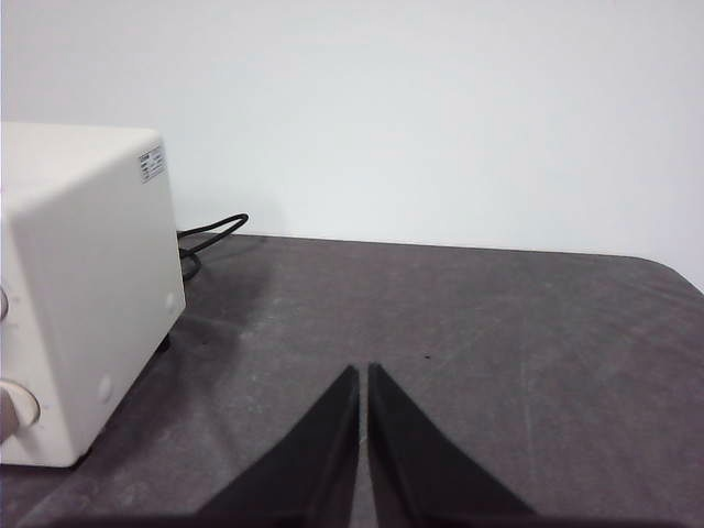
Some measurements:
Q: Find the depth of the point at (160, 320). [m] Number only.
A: 0.407
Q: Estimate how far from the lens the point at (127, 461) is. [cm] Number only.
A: 33.5
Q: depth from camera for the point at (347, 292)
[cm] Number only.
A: 54.6
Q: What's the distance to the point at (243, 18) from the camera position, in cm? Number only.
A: 59.8
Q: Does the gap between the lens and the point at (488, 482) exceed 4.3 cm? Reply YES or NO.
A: YES
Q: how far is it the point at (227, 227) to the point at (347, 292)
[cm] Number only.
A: 23.8
